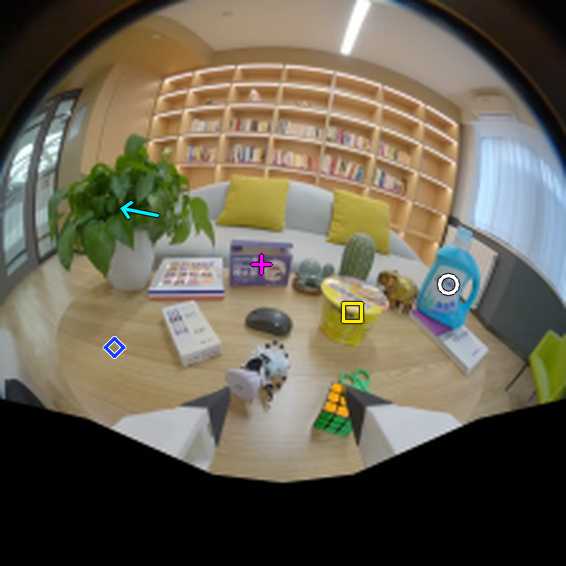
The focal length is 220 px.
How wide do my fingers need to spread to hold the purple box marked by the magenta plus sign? I'd say 0.108 m.
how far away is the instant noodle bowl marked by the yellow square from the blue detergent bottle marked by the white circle Roughly 0.342 m in a straight line.
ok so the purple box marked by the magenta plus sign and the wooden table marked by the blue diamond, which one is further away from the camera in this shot The purple box is the farther one.
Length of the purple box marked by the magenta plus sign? Somewhere around 0.152 m.
